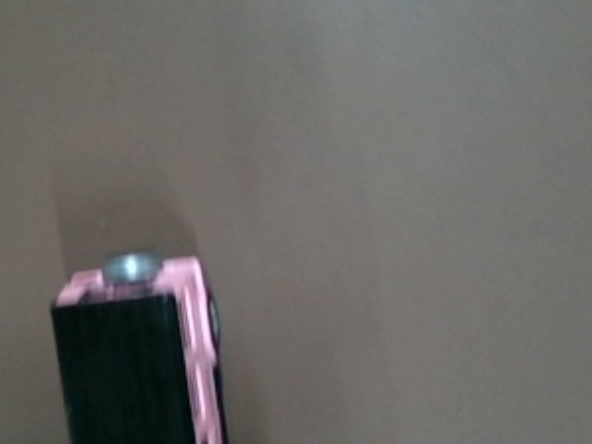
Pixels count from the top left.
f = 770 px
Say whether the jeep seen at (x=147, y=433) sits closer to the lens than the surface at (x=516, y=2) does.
Yep
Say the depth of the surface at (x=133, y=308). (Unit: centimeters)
22.7 cm, roughly.
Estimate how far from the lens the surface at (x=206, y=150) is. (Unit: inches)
It's about 11.0 in away.
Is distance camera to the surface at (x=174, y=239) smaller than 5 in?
Nope
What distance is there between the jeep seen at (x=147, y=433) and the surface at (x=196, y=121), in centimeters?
They're about 11.5 cm apart.
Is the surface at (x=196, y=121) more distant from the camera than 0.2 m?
Yep
